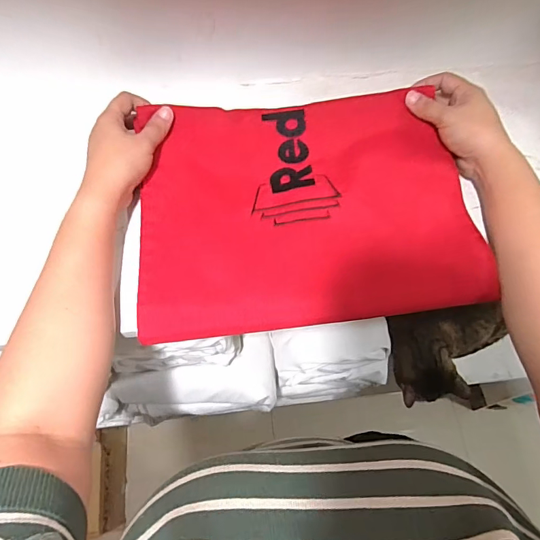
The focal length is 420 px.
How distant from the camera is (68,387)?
0.308 metres

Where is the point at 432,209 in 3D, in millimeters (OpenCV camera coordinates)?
(162, -61, 416)

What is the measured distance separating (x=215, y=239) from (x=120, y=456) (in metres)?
1.069

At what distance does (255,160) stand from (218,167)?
1.54 inches

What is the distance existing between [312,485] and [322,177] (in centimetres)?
28.5

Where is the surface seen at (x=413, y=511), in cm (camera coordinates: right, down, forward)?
(8.4, 14.1, 24.4)

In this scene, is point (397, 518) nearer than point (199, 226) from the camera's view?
Yes

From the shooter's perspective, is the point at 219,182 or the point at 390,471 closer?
the point at 390,471

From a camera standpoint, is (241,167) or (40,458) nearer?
(40,458)

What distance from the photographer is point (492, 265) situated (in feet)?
1.251

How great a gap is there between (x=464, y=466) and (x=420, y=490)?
0.057m

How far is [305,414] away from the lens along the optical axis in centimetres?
133.7

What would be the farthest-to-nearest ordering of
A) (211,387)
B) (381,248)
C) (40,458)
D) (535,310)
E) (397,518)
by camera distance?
(211,387)
(381,248)
(535,310)
(40,458)
(397,518)

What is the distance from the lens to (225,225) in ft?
1.362

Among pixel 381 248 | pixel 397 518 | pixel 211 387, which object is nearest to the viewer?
pixel 397 518

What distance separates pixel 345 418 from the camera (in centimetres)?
137.0

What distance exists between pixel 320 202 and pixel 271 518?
0.280 m

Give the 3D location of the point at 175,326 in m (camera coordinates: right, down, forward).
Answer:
(-0.081, 0.048, 0.359)

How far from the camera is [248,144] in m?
0.440

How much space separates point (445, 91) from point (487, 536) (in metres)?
0.402

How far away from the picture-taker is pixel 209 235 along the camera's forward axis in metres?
0.408

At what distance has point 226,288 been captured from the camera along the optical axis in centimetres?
38.0

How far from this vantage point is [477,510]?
238 mm
